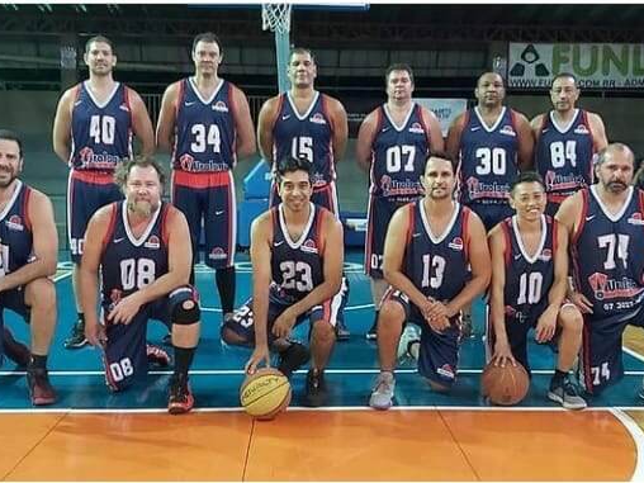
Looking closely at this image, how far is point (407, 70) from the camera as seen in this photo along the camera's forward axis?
4.67m

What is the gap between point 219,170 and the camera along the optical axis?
468 centimetres

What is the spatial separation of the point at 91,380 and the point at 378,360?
159 centimetres

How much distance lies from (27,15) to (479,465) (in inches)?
647

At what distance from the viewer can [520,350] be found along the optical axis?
3935 millimetres

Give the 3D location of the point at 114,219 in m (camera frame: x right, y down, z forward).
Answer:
(-1.07, -0.11, 3.76)

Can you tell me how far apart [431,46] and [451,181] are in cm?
1445

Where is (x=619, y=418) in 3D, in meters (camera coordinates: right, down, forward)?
(1.41, 0.84, 3.40)

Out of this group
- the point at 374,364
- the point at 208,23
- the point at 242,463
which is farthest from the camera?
the point at 208,23

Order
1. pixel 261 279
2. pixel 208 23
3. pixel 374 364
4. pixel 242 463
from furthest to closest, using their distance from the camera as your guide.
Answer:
pixel 208 23 → pixel 374 364 → pixel 261 279 → pixel 242 463

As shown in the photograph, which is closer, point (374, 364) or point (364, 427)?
point (364, 427)

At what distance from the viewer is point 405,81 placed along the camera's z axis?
15.2 feet

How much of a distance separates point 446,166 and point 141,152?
2.04 metres

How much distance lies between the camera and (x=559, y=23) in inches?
615

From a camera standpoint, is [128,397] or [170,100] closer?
[128,397]

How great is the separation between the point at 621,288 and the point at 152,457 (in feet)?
8.10

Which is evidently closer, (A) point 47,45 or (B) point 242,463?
(B) point 242,463

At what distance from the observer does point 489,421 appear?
3.35 m

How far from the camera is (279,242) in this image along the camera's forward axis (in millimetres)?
3825

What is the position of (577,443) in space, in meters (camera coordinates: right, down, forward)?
(1.09, 0.86, 3.07)

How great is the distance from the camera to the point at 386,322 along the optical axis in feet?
11.9

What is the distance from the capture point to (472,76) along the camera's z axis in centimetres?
1787

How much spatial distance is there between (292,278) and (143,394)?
3.21ft
